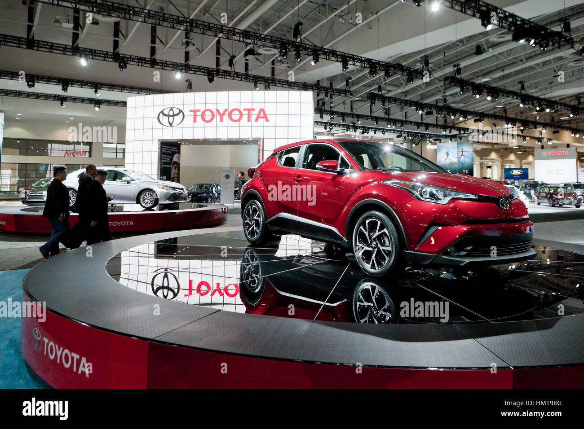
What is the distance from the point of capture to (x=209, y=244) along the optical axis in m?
4.96

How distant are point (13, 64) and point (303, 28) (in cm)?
1329

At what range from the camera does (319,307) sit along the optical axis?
235 cm

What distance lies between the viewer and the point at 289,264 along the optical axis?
3.74m

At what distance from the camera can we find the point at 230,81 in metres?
20.2

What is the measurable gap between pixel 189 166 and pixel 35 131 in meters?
10.8

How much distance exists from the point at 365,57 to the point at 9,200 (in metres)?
23.0

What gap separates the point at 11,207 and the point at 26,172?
10478 millimetres

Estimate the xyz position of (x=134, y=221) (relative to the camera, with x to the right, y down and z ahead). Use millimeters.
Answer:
(-3935, 175, 9031)

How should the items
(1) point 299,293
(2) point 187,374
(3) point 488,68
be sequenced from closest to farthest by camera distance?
(2) point 187,374
(1) point 299,293
(3) point 488,68

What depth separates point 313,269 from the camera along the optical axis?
347 cm

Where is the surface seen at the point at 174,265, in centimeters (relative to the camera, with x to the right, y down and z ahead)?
(-117, 51, 359)

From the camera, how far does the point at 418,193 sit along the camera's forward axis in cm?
280

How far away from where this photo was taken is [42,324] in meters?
2.17

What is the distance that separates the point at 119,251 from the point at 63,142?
25744 millimetres

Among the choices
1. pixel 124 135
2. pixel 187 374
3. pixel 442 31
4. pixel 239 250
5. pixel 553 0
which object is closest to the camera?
pixel 187 374

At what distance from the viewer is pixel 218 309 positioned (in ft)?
7.44

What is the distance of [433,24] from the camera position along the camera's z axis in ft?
40.8

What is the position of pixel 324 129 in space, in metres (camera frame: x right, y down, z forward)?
(2.45, -6.53, 27.50)

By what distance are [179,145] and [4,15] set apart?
847cm

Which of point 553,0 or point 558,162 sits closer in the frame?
point 553,0

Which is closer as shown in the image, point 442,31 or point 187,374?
point 187,374

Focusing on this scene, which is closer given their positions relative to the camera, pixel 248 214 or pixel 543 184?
pixel 248 214
